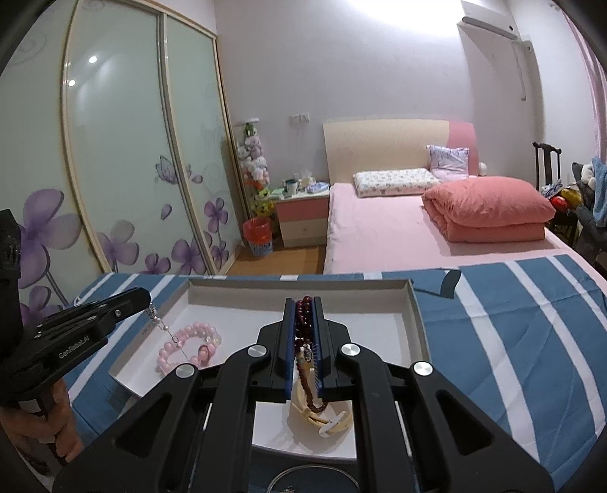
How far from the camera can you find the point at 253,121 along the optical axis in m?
1.809

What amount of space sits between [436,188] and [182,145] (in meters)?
1.604

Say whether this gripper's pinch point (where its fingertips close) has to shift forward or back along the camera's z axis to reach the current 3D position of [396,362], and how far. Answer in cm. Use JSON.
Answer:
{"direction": "forward", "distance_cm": 7.0}

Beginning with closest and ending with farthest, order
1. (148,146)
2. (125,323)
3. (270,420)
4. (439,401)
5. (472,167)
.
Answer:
(439,401) → (270,420) → (125,323) → (148,146) → (472,167)

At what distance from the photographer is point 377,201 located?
1.533 m

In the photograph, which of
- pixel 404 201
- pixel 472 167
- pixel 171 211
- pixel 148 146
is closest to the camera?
pixel 148 146

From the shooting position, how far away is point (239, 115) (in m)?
1.915

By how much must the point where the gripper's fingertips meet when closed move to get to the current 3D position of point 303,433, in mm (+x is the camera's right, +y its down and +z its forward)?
(-1, 119, 19)

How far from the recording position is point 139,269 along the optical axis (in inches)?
39.42

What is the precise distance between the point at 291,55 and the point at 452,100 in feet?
5.036

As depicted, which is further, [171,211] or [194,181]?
[194,181]

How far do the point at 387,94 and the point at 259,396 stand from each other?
7.347 feet

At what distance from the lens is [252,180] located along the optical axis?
1.992m

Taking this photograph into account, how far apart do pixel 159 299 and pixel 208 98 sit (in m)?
1.923

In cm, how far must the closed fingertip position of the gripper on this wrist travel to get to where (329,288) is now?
16.6

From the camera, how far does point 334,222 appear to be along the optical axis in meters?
1.341

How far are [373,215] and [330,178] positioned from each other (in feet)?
2.674

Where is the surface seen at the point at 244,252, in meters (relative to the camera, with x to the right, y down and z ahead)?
(-0.544, 0.056, 2.137)

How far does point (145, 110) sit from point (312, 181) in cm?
144.7

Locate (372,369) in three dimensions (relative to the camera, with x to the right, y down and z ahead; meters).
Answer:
(0.022, 0.040, 0.066)

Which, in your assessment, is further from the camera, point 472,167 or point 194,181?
point 472,167

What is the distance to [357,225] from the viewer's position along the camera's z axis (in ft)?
4.077

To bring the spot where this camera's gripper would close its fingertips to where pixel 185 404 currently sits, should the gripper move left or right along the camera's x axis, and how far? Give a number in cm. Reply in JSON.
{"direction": "left", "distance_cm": 3.6}

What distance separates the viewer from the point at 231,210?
2038 mm

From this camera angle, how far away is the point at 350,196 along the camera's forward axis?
5.562 ft

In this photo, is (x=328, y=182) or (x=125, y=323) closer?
(x=125, y=323)

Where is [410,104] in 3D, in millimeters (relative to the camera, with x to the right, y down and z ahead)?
(960, -1262, 1652)
